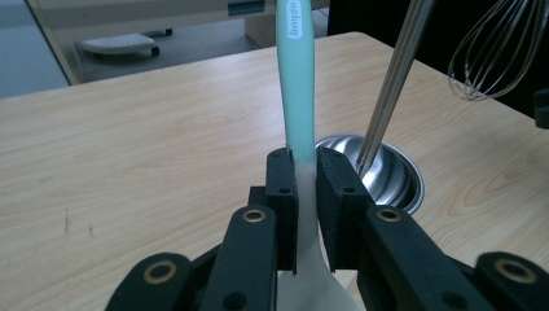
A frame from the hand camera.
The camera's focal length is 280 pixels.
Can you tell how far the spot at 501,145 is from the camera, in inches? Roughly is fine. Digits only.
16
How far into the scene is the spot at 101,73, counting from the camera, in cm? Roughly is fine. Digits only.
155
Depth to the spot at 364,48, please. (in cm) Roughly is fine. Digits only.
62
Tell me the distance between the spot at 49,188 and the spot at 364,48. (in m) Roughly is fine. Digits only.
0.61
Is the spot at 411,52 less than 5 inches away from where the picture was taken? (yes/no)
no
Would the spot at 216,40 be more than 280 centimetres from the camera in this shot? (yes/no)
no
